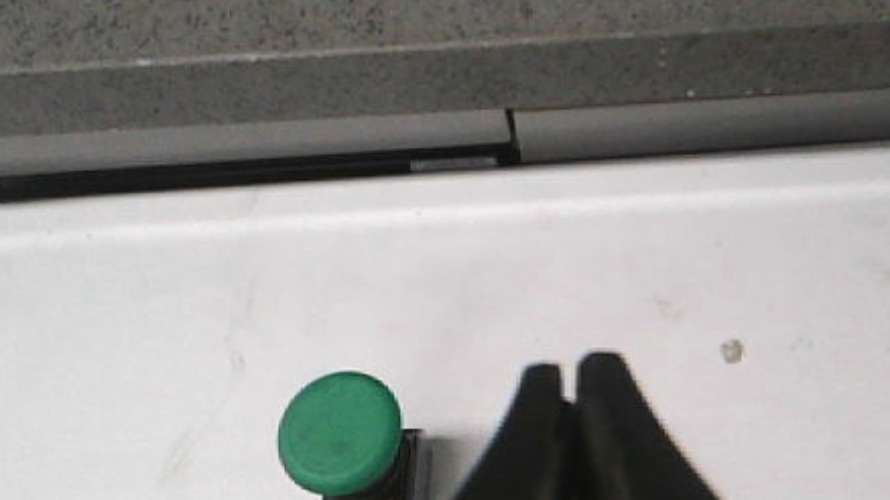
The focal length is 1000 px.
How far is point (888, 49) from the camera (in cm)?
37.4
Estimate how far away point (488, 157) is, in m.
0.459
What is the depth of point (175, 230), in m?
0.445
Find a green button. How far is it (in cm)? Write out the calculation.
Pixel: (338, 433)
Edge pixels: (340, 372), (340, 494)
Size in the image = 494 − 372 = 122 px
Actual size ≈ 3.7 cm
Distance from the camera = focal length × actual size ÷ size in the image = 1000 × 3.7 ÷ 122 = 30.3 cm
